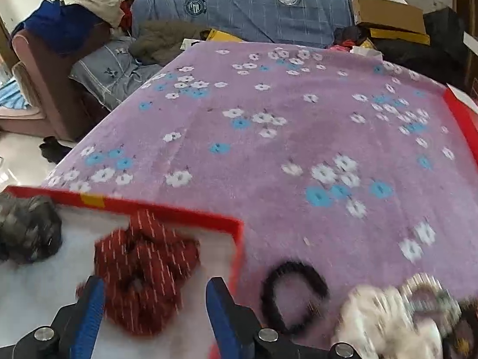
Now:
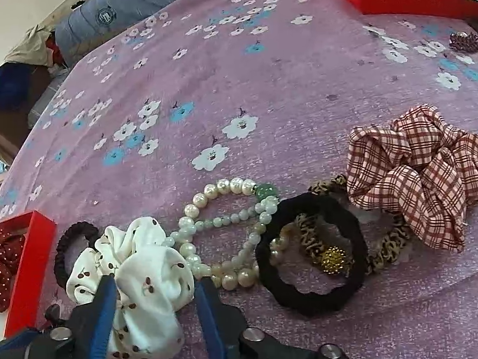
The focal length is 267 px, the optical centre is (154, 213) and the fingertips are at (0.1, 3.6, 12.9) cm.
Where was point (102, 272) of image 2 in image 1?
[384, 334]
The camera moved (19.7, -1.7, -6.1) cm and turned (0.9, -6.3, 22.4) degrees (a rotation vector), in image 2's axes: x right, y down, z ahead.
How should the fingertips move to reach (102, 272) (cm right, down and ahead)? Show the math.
In image 1: (384, 334)
Lens distortion: too large to triangulate
Depth: about 14.6 cm
Right of the camera = (x - centre x) * depth / focal length = (102 - 154) * 14.6 / 267 = -2.8 cm
Down from the camera = (y - centre y) * depth / focal length = (272 - 213) * 14.6 / 267 = 3.2 cm
From the fingertips = (right, down, depth) - fingertips = (-2.8, 3.2, 14.6) - (0.1, 3.6, 12.9) = (-2.9, -0.4, 1.7) cm
Is that point where the fingertips would close? no
